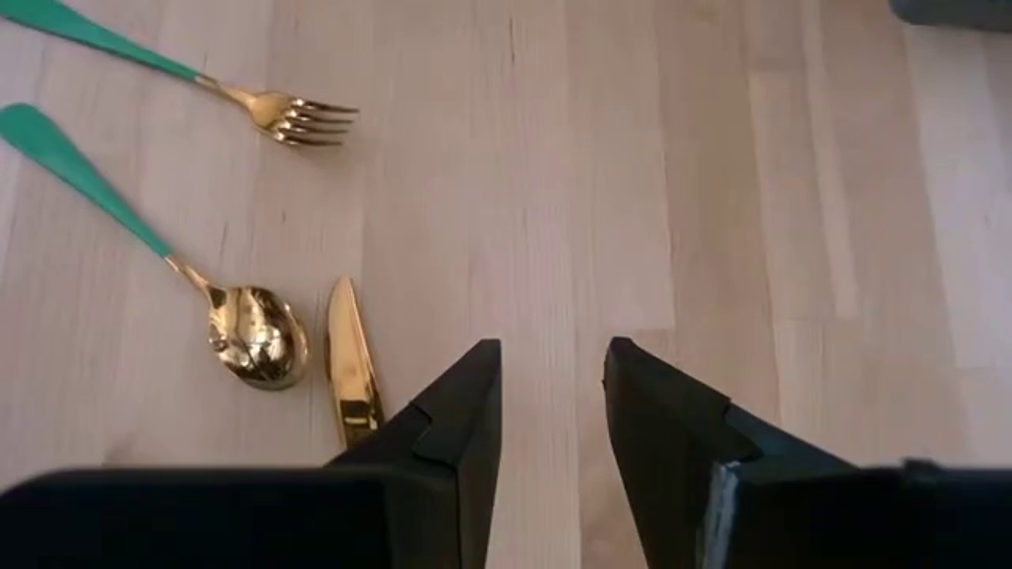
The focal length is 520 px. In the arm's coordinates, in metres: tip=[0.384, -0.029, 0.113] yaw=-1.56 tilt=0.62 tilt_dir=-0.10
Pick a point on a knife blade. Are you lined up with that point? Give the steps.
Knife blade: at (351, 380)
Spot straight below the gripper: (509, 396)
Gap right in the image ≈ -0.066 m
Gap up in the image ≈ 0.005 m
Image right, in the arm's axes = (cos(yaw), sin(yaw)) = (cos(-1.56), sin(-1.56)) = (0.011, -1.000)
Image up, in the arm's axes = (-sin(yaw), cos(yaw)) = (1.000, 0.011)
Move = gap right × image right + gap up × image up = -0.066 × (0.011, -1.000) + 0.005 × (1.000, 0.011) = (0.004, 0.066) m
New position = tip + move = (0.384, -0.029) + (0.004, 0.066) = (0.388, 0.037) m
Length of the move = √(0.004² + 0.066²) = 0.066 m
Lined up (within 0.02 m)? 0.066 ≥ 0.02, so no
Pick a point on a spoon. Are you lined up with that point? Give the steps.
Spoon: at (255, 339)
Spot straight below the gripper: (509, 396)
Gap right in the image ≈ -0.100 m
Gap up in the image ≈ 0.018 m
Image right, in the arm's axes = (cos(yaw), sin(yaw)) = (cos(-1.56), sin(-1.56)) = (0.011, -1.000)
Image up, in the arm's axes = (-sin(yaw), cos(yaw)) = (1.000, 0.011)
Move = gap right × image right + gap up × image up = -0.100 × (0.011, -1.000) + 0.018 × (1.000, 0.011) = (0.017, 0.100) m
New position = tip + move = (0.384, -0.029) + (0.017, 0.100) = (0.401, 0.071) m
Length of the move = √(0.017² + 0.100²) = 0.101 m
Lined up (within 0.02 m)? 0.101 ≥ 0.02, so no
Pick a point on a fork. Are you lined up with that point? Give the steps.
Fork: at (286, 114)
Spot straight below the gripper: (509, 396)
Gap right in the image ≈ -0.102 m
Gap up in the image ≈ 0.120 m
Image right, in the arm's axes = (cos(yaw), sin(yaw)) = (cos(-1.56), sin(-1.56)) = (0.011, -1.000)
Image up, in the arm's axes = (-sin(yaw), cos(yaw)) = (1.000, 0.011)
Move = gap right × image right + gap up × image up = -0.102 × (0.011, -1.000) + 0.120 × (1.000, 0.011) = (0.119, 0.103) m
New position = tip + move = (0.384, -0.029) + (0.119, 0.103) = (0.503, 0.074) m
Length of the move = √(0.119² + 0.103²) = 0.157 m
Lined up (within 0.02 m)? 0.157 ≥ 0.02, so no
